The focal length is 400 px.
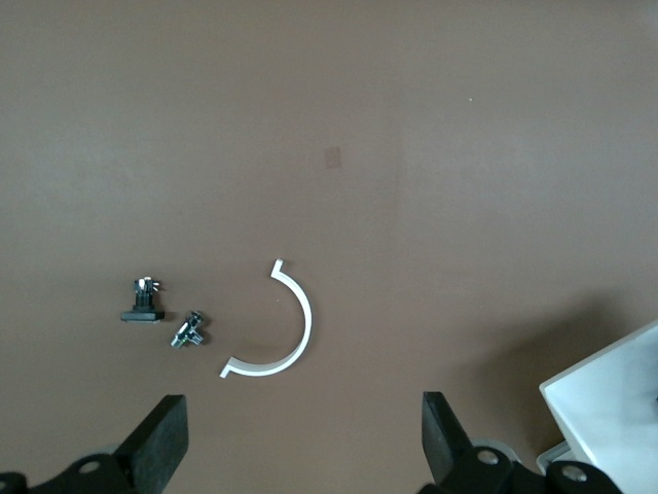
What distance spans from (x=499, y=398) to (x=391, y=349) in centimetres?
18.8

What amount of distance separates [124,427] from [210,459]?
0.464 ft

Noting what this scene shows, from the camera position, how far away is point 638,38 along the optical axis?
1.854 ft

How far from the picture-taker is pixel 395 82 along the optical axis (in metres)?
0.569

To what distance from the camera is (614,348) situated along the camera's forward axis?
18.20 inches

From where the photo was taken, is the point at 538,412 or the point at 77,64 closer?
the point at 77,64

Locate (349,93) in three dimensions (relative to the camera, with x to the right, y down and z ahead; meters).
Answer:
(0.024, -0.227, 0.570)

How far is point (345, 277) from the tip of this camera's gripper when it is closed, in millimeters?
434

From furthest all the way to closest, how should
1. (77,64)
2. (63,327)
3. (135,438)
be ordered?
(63,327)
(77,64)
(135,438)

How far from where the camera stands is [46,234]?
58.5 cm

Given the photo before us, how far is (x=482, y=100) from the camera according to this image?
1.878ft

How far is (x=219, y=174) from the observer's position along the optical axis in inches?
22.82

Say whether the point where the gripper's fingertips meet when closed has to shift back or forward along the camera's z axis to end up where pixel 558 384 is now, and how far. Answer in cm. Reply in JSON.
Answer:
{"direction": "forward", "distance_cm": 30.4}

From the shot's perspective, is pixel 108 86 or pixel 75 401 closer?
pixel 108 86

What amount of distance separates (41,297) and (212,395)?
0.970 ft

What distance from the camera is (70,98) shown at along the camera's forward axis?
567mm

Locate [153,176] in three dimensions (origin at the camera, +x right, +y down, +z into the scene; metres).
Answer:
(-0.261, -0.109, 0.579)

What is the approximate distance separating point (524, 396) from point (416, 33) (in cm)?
56.8

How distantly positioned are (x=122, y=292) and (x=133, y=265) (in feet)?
0.149

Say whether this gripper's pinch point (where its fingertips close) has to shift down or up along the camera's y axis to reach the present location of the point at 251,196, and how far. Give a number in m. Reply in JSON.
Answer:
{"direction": "up", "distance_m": 0.143}

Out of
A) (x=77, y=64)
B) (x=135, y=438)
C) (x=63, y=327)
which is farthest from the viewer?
(x=63, y=327)

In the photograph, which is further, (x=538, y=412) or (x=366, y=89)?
(x=538, y=412)

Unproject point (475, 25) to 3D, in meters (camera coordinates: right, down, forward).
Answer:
(0.204, -0.321, 0.561)

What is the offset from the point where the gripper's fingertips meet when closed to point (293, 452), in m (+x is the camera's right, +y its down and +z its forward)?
(-0.050, 0.252, 0.457)

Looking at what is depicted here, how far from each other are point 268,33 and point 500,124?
35.6cm

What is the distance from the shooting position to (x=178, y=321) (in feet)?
1.969

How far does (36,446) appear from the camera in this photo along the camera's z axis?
0.616 m
